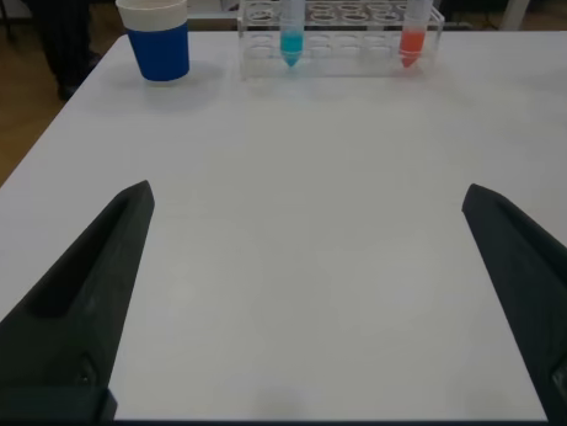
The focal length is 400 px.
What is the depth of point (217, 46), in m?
0.564
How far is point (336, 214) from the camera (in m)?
0.318
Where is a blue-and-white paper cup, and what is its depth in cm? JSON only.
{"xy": [154, 10], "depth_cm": 41.1}
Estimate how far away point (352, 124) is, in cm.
41.8
